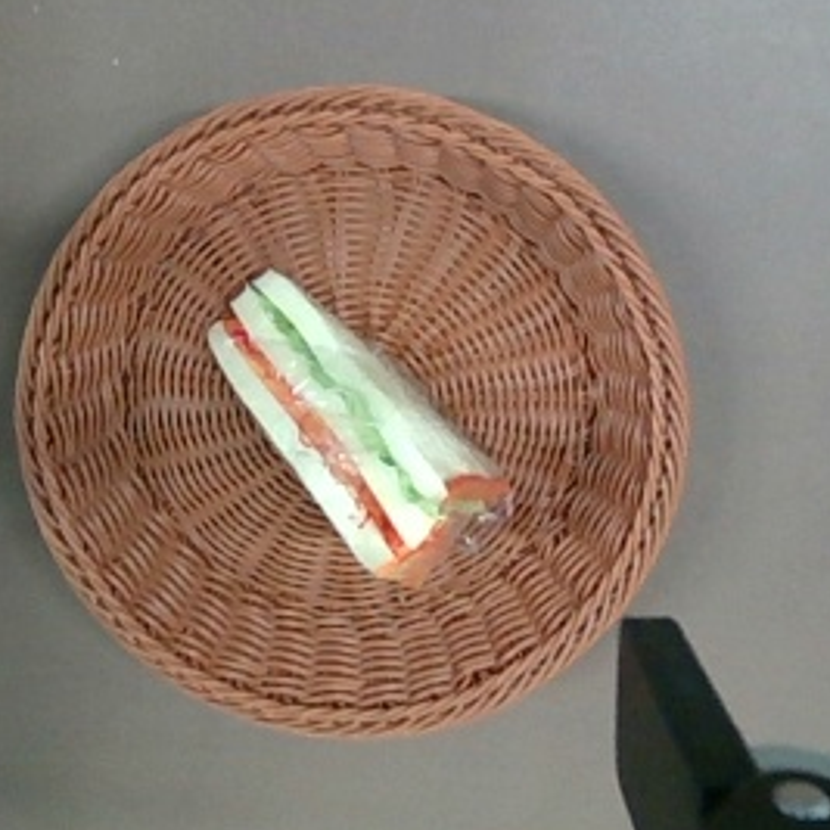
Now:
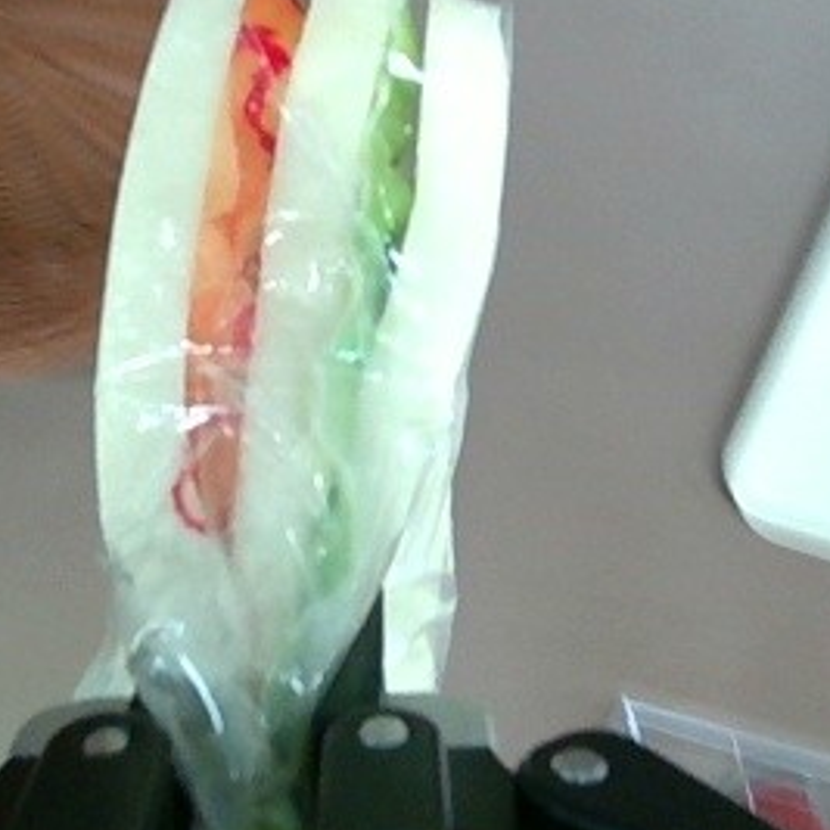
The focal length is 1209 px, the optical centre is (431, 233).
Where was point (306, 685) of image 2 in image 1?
moved
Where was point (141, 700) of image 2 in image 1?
on the gripper
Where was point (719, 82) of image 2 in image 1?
out of view
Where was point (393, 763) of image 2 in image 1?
on the gripper
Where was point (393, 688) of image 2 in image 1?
on the gripper
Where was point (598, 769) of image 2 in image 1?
on the gripper
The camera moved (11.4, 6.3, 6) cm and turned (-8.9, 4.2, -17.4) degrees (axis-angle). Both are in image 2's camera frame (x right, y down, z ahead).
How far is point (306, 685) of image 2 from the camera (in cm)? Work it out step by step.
Same point in image 1: it moved, so can't triangulate
Depth by eye ≈ 12.4 cm
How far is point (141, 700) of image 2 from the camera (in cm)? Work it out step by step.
Same point in image 1: it moves with the camera, so can't triangulate
Depth by eye ≈ 12.2 cm
